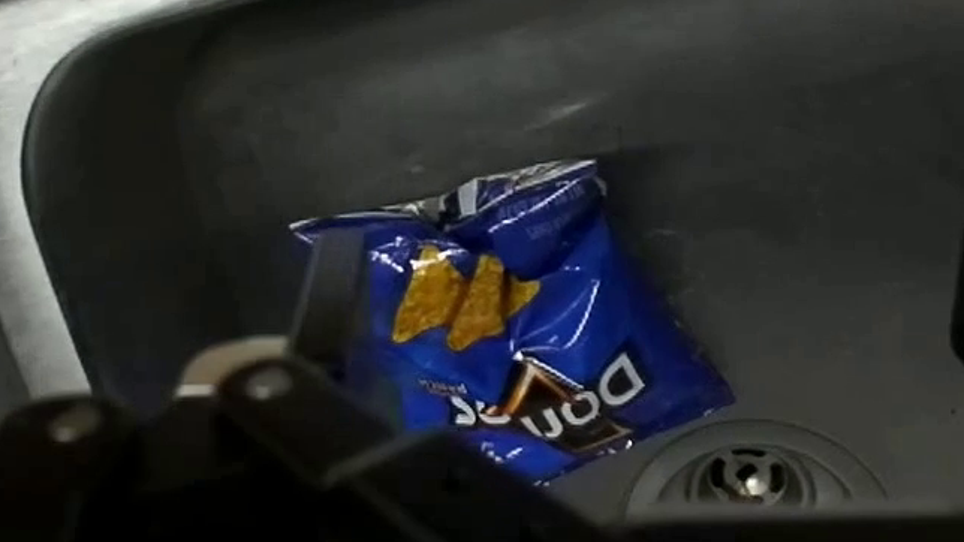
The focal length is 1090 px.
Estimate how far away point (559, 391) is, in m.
0.402
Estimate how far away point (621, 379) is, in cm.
40.5
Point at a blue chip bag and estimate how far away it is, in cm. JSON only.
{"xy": [524, 348], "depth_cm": 40.1}
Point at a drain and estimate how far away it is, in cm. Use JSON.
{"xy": [764, 464], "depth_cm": 45.5}
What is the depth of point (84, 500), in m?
0.096
